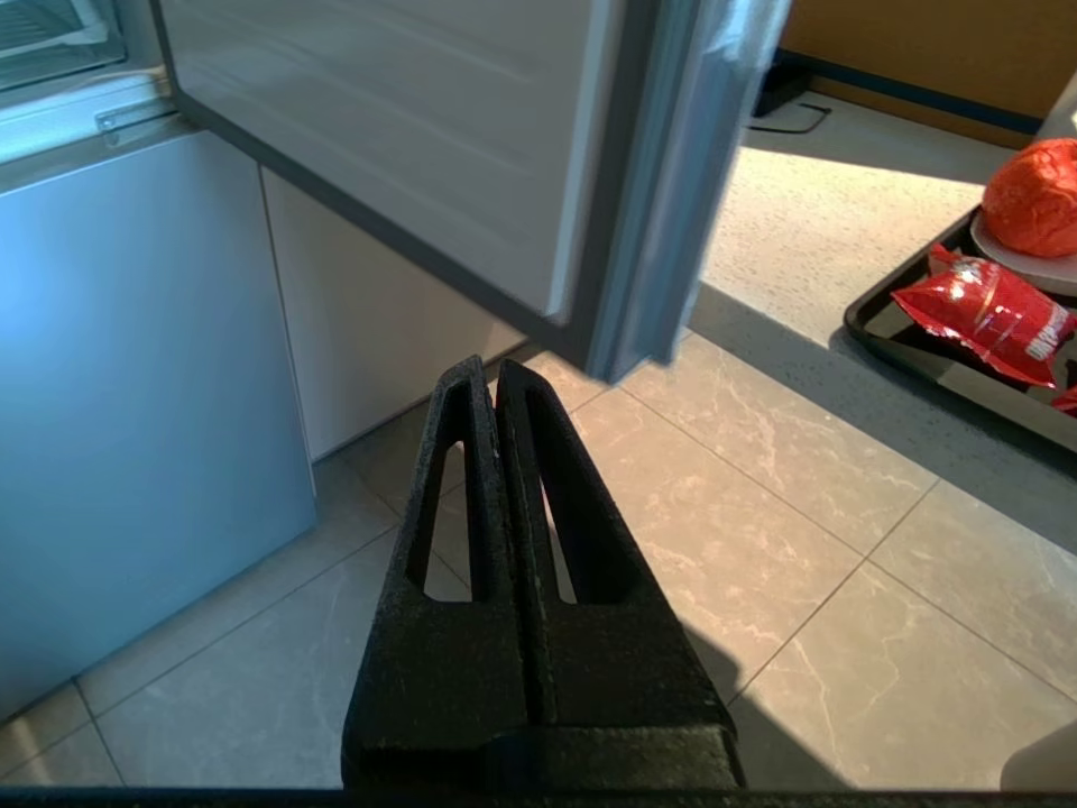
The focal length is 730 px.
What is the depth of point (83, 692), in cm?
117.6
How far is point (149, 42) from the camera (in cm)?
79.8
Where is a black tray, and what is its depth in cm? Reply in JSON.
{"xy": [880, 323], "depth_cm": 48.2}
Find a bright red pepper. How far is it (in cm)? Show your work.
Position in the image: (1059, 192)
Edges: (1042, 256), (1076, 141)
Size in the image = √((1076 - 1042)² + (256 - 141)²) = 120 px
Actual size ≈ 8.8 cm
Distance = focal length · actual size / size in the image = 730 · 8.8 / 120 = 53.5 cm
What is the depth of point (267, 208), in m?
0.938
